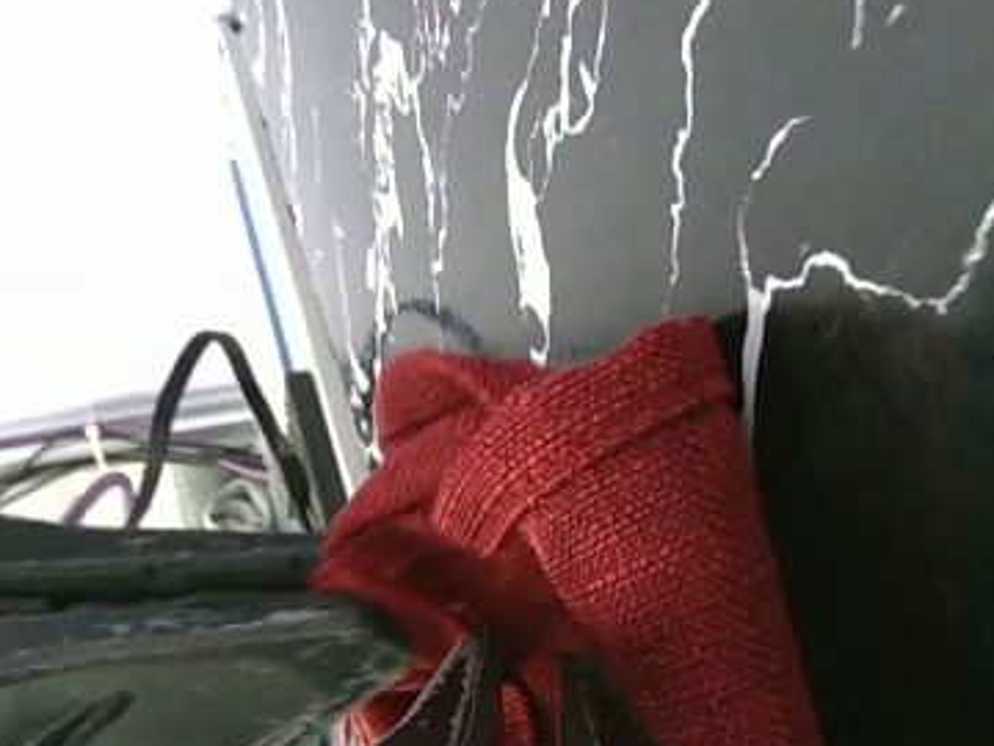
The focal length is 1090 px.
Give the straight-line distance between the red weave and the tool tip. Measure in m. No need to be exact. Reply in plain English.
The gap is 0.04 metres.
